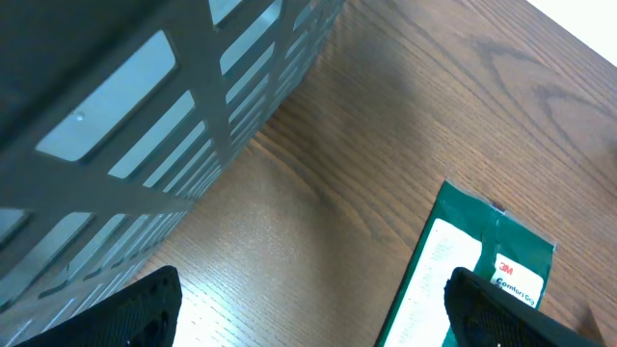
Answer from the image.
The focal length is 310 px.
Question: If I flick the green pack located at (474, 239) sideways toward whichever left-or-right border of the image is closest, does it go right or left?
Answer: right

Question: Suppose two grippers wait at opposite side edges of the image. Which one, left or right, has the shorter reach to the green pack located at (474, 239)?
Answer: right

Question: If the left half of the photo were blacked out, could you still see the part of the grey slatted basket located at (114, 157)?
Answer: no

